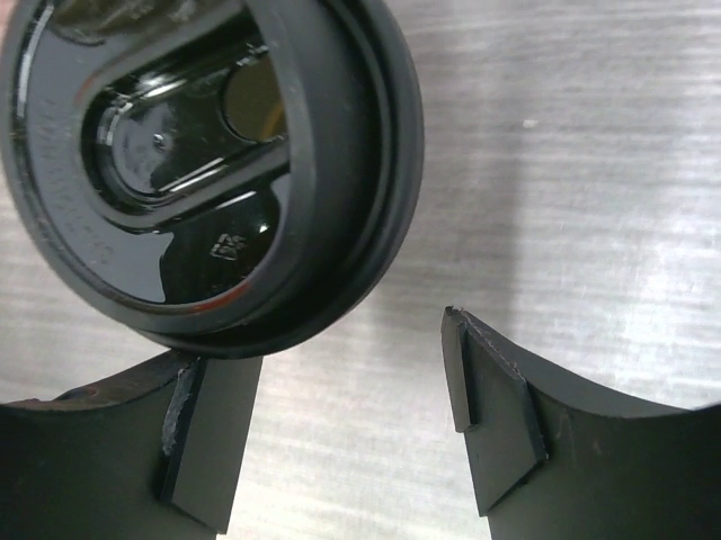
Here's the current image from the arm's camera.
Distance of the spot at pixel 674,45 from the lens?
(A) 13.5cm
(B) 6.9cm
(A)
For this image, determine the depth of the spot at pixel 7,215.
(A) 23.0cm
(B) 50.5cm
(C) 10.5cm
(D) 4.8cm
(A)
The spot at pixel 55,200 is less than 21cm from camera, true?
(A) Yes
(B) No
(A)
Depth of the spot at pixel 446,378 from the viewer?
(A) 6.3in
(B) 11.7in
(A)
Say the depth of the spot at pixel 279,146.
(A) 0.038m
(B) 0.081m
(B)
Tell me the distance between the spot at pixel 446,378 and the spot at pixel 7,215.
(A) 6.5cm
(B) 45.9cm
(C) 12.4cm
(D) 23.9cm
(D)
